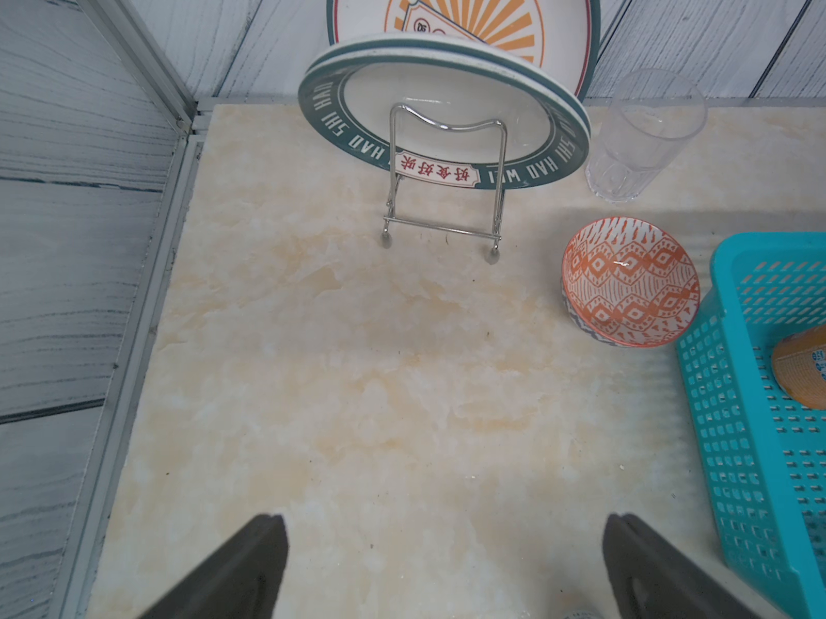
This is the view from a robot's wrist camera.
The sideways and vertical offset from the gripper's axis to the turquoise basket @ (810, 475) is 0.323 m to the right and 0.152 m down.
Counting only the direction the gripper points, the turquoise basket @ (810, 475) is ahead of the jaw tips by 0.149 m.
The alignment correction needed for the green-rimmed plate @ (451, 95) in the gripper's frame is 0.011 m to the right and 0.112 m up.
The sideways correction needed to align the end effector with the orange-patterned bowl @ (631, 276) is 0.190 m to the right.
